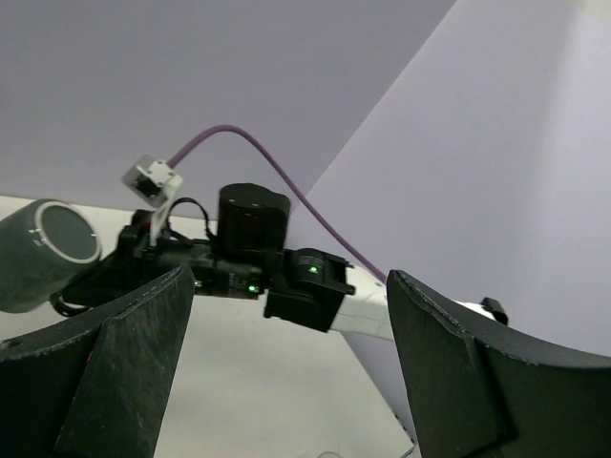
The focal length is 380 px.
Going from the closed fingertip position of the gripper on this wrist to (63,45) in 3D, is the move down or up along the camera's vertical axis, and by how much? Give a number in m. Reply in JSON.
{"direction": "up", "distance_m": 0.295}

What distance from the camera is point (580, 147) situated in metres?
0.72

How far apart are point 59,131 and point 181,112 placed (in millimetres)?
213

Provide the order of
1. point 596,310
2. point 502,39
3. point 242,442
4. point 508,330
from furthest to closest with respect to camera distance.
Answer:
point 502,39
point 596,310
point 242,442
point 508,330

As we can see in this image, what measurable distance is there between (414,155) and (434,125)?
84mm

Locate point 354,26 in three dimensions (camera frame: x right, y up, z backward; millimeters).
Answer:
(109, 441, -797)

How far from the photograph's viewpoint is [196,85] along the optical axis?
0.71m

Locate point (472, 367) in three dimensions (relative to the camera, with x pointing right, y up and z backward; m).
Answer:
(0.033, -0.027, -0.074)

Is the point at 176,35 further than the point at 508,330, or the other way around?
the point at 176,35

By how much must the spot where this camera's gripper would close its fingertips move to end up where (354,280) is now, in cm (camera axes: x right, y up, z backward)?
(5.9, -3.3, -24.5)

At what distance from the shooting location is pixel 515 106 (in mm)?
801

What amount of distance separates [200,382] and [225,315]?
171 mm

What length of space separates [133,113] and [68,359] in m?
0.71

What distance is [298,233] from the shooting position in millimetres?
1171

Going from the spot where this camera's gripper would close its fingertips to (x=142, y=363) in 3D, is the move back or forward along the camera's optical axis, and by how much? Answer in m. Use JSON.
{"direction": "back", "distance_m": 0.044}

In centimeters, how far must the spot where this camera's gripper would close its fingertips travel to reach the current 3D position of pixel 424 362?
6.3

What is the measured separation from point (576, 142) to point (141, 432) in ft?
2.89

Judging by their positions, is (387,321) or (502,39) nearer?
(387,321)

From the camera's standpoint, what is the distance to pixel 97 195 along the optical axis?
2.513 ft

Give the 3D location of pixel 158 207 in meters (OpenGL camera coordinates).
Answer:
(-0.138, 0.023, -0.353)

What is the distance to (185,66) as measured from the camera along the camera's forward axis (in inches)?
26.31

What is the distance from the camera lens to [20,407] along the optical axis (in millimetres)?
62

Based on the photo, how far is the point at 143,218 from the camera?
378mm

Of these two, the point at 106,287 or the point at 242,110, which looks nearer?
the point at 106,287

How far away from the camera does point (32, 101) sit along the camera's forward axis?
1.913 ft

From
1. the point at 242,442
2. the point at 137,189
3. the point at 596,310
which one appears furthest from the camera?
the point at 596,310

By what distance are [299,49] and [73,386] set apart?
2.635 ft
